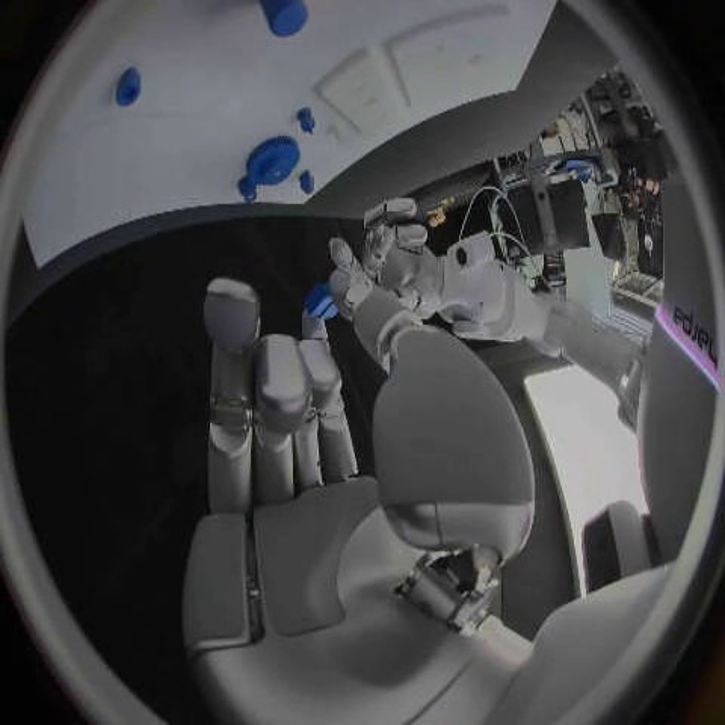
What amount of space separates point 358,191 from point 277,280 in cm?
52.8

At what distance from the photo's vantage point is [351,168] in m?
0.30

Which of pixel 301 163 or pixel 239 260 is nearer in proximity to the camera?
pixel 301 163

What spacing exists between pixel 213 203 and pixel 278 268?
686mm

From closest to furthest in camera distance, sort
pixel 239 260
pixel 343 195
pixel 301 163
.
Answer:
pixel 301 163
pixel 343 195
pixel 239 260

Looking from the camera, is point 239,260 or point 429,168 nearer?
point 429,168

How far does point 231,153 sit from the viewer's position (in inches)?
5.39

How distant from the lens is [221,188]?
0.567 feet

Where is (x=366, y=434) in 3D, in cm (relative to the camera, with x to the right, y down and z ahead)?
(5.0, 34.8, 118.0)

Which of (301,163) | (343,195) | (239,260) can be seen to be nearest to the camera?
(301,163)

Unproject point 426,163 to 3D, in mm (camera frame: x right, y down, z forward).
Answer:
(166, -382, 388)

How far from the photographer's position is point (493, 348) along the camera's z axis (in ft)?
7.71

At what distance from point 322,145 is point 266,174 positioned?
0.08 meters

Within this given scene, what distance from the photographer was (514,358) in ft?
6.69

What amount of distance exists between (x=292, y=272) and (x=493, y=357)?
2499 millimetres

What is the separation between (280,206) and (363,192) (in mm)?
234

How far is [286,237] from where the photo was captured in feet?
2.92

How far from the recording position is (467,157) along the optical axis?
0.40m

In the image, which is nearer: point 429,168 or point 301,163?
point 301,163

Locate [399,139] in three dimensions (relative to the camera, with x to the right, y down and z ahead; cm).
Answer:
(7.0, -29.8, 26.1)

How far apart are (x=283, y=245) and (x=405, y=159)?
27.70 inches

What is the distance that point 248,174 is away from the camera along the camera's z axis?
0.17 metres

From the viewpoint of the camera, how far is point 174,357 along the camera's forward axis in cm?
43.3
